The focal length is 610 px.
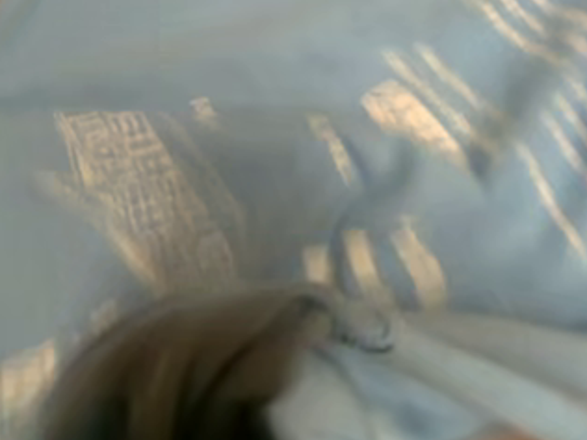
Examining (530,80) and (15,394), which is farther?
(530,80)

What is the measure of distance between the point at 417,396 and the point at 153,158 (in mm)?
144

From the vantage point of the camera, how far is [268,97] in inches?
10.18

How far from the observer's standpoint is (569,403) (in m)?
0.259

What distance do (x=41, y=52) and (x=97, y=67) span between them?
26 millimetres

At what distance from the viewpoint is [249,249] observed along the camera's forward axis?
0.828 ft

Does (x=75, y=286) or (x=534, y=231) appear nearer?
(x=75, y=286)

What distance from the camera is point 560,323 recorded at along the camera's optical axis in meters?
0.264

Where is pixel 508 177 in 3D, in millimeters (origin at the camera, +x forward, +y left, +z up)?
(266, -85, 18)

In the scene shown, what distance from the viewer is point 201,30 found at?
10.14 inches

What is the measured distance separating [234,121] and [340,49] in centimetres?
5.4

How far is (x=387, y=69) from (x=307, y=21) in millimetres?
39

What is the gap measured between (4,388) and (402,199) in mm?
184

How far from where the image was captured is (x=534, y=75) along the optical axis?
0.885 feet

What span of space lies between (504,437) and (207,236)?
0.142 meters

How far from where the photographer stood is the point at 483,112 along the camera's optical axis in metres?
0.267

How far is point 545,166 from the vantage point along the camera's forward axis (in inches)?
10.54

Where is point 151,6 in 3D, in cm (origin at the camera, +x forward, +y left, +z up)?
(25.6, 6.2, 9.4)

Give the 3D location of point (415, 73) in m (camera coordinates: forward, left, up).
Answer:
(0.265, -0.049, 0.061)

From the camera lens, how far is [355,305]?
0.255 m

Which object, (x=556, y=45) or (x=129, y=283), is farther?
(x=556, y=45)
